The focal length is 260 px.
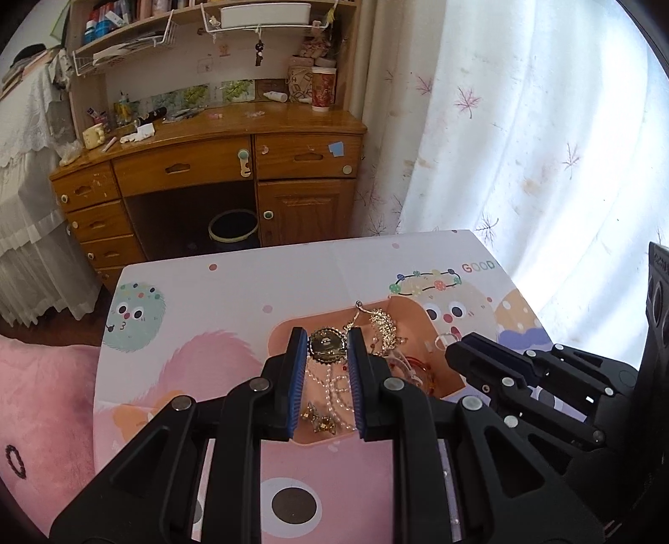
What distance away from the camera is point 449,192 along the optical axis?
0.515 meters

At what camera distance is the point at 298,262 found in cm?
38.2

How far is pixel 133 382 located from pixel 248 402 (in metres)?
0.276

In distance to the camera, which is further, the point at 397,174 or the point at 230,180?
the point at 230,180

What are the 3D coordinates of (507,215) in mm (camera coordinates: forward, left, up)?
(386, -315, 98)

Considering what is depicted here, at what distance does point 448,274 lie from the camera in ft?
1.305

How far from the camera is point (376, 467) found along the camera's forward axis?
0.660 feet

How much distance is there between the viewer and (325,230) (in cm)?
97.1

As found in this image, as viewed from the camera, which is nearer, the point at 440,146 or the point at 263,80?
the point at 440,146

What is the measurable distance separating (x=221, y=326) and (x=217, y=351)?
3.5 cm

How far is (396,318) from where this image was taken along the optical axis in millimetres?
320

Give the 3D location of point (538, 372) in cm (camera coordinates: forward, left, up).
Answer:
(10.6, -11.8, -5.9)

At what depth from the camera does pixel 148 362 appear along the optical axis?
24.1cm

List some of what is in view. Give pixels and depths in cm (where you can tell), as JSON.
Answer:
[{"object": "pink tray", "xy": [279, 336], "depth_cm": 25.7}, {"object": "bin", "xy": [233, 228], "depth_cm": 110.7}, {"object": "wooden desk", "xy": [233, 159], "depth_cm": 68.9}, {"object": "curtain", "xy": [524, 125], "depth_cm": 28.7}, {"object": "pink cushion", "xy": [39, 399]}, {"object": "pearl strand", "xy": [330, 389]}]

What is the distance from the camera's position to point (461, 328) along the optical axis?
0.328 m

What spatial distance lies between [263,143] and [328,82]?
0.356 metres

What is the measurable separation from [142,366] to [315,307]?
23.9cm

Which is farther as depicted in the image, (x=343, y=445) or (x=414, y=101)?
(x=414, y=101)
